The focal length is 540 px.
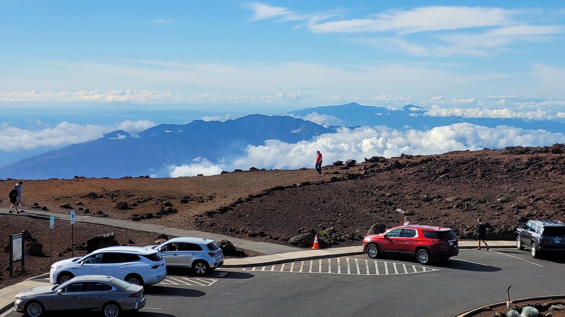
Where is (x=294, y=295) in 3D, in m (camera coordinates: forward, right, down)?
(17.36, 0.40, 4.43)

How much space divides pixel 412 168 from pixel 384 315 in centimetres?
2670

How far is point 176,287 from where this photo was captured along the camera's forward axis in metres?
18.5

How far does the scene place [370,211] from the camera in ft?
105

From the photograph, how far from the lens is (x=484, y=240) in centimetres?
2594

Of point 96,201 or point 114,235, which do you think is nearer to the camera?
point 114,235

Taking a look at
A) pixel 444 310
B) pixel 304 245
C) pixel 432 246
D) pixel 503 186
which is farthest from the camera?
pixel 503 186

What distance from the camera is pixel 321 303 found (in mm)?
16453

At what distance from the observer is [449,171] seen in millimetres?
38594

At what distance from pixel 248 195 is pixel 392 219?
973cm

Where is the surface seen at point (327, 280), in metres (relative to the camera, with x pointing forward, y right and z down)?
(19.52, 1.64, 4.45)

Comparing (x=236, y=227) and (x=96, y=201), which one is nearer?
(x=236, y=227)

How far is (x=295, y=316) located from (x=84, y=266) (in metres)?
7.20

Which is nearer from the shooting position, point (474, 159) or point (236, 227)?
point (236, 227)

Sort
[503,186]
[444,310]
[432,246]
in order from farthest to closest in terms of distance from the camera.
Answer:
[503,186]
[432,246]
[444,310]

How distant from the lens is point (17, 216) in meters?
29.6

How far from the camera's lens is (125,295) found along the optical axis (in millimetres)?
14516

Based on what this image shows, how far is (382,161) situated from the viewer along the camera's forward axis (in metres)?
44.8

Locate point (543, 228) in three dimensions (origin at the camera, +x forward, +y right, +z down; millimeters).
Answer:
(23250, 11283, 3056)

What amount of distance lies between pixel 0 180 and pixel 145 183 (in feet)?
42.2

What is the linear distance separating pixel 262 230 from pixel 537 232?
13277mm

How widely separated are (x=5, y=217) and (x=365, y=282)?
20.7m

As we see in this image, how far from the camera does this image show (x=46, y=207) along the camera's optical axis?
32.9 metres
